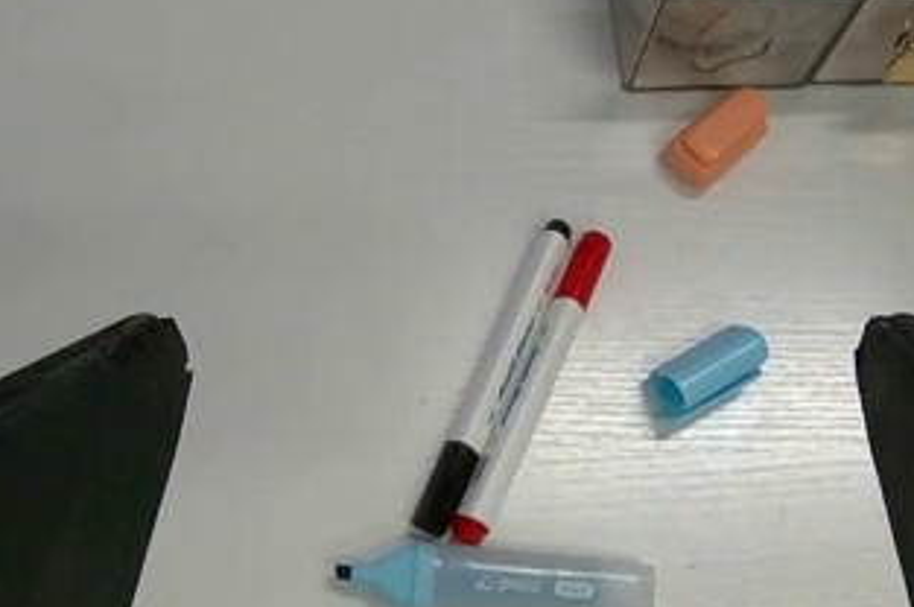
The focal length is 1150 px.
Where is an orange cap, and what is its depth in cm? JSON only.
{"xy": [719, 138], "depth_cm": 44.2}
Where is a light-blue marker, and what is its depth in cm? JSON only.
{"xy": [427, 582], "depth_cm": 35.9}
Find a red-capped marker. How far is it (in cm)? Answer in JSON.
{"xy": [585, 269], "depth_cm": 41.8}
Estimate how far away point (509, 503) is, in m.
0.384
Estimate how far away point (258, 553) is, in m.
0.364
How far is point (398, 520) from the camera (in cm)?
37.5
